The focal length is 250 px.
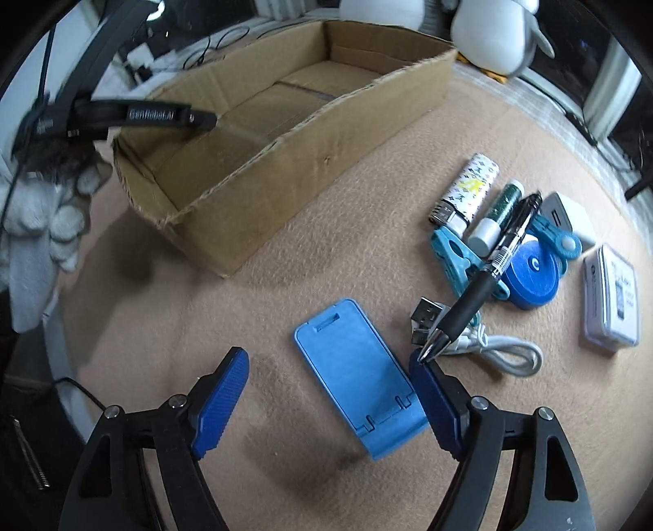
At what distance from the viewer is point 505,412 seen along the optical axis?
6.2 cm

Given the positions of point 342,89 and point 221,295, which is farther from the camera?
point 342,89

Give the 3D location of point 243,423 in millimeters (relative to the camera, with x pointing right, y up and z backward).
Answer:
(-45, -76, -116)

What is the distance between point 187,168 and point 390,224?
17.1 centimetres

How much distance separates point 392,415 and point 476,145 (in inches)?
8.23

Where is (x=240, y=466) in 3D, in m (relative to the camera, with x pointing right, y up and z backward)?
(-0.048, -0.102, -0.107)

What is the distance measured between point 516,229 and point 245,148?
198 mm

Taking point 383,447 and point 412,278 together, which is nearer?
point 383,447

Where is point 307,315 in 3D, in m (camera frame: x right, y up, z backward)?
(-0.011, -0.017, -0.131)

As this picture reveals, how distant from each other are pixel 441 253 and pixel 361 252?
45 mm

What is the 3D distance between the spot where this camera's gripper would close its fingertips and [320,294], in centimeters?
3.1

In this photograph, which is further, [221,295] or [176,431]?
[221,295]

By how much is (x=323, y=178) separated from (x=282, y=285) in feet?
0.216

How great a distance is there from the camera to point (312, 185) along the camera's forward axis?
5.19 inches

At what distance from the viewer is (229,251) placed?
0.388 ft

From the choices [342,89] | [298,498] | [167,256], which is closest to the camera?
[298,498]

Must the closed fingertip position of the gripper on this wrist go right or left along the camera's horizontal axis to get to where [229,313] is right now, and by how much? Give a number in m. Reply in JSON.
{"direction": "left", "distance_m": 0.057}

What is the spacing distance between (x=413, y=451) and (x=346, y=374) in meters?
0.057

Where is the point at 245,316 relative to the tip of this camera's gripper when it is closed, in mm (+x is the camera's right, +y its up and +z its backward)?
(-47, 18, -5)

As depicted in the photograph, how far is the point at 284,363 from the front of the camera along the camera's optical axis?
4.90 inches

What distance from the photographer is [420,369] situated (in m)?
0.096

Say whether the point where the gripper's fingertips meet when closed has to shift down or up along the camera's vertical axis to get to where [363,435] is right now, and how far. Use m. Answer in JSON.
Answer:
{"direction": "down", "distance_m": 0.038}

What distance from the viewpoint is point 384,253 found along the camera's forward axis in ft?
0.452

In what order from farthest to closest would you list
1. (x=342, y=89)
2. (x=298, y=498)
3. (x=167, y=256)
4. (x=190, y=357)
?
(x=342, y=89) > (x=167, y=256) > (x=190, y=357) > (x=298, y=498)

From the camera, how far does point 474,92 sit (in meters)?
0.190

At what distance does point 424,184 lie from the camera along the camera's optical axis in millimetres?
150

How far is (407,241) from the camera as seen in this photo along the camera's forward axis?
0.139 m
